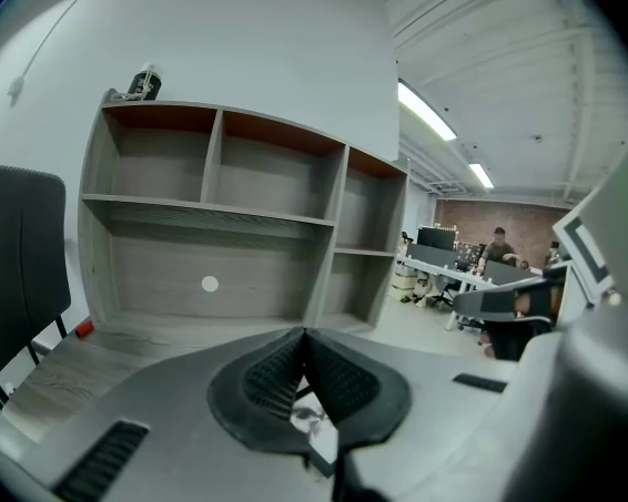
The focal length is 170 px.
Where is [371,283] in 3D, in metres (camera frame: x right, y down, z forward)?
(0.217, 0.122, 0.617)

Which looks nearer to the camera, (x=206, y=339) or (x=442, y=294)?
(x=206, y=339)

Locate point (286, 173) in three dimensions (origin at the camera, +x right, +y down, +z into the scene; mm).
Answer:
(-78, -229, 458)

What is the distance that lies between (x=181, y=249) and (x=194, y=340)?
0.811ft

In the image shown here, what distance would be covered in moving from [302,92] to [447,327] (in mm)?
2812

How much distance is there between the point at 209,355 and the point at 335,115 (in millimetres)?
667

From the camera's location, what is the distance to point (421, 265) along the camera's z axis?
2.291 meters

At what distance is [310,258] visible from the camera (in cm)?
53.1

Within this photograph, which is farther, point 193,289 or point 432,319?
point 432,319

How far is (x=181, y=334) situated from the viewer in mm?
340

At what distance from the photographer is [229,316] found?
0.477 m

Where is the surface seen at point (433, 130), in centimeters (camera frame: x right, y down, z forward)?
(193.1, -188.5, 200.4)

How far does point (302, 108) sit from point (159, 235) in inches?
22.43

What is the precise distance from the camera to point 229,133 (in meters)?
0.353

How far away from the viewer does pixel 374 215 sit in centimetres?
61.6

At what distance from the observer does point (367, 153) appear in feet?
1.341

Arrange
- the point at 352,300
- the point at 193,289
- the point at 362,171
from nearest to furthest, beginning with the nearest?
1. the point at 193,289
2. the point at 362,171
3. the point at 352,300

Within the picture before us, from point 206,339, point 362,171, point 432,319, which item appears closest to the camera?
point 206,339

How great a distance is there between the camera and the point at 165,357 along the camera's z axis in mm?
254

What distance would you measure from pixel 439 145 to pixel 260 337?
12.349 feet

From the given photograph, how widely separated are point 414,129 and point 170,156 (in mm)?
3221

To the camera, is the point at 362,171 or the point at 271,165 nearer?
the point at 271,165

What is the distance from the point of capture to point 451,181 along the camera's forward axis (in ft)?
10.912
